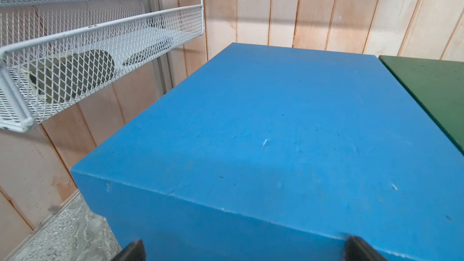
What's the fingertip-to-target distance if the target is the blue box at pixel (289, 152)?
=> 6.4 cm
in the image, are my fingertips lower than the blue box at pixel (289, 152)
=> yes
